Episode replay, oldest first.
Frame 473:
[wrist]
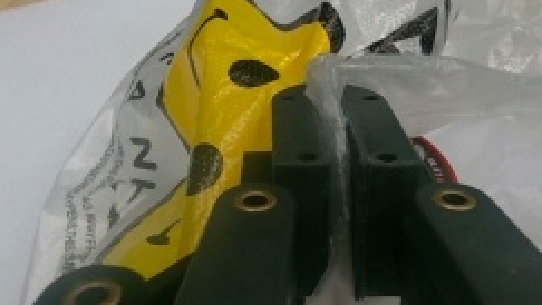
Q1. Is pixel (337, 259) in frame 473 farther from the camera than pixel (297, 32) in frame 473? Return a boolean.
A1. False

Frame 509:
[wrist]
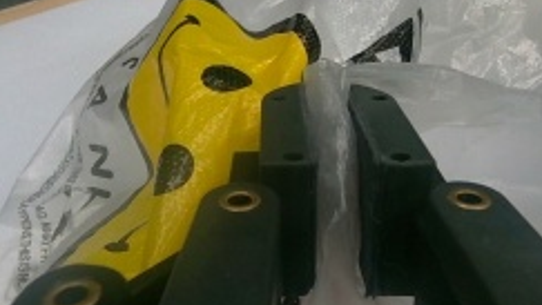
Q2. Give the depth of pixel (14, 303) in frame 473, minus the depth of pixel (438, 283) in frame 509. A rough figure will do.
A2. 13 centimetres.

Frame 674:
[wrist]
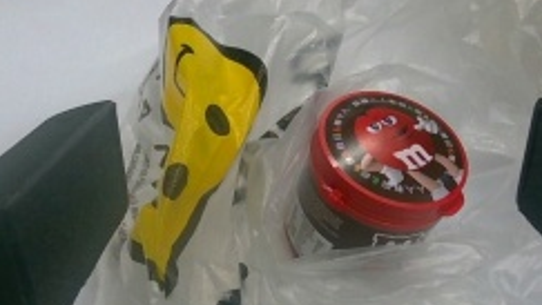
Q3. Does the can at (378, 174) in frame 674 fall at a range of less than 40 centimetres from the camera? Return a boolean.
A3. True

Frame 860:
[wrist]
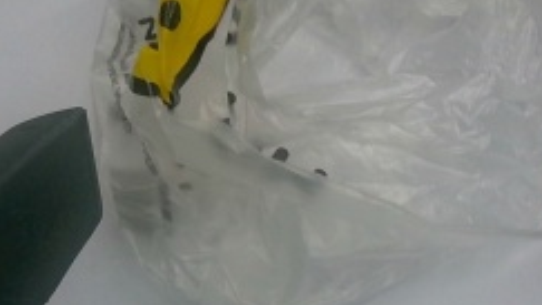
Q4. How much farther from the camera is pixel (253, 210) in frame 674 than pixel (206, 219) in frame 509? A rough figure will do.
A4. 10 centimetres.

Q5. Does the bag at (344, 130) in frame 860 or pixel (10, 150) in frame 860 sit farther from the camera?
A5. The bag at (344, 130) in frame 860.

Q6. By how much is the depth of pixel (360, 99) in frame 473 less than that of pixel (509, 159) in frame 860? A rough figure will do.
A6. 12 centimetres.

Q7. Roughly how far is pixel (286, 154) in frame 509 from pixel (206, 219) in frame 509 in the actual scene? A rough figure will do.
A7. 2 centimetres.

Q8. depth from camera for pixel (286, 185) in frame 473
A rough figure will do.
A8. 8 centimetres.

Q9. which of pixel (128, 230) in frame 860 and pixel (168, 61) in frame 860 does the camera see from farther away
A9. Pixel (128, 230) in frame 860.

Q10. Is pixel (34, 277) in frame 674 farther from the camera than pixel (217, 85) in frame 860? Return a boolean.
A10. False

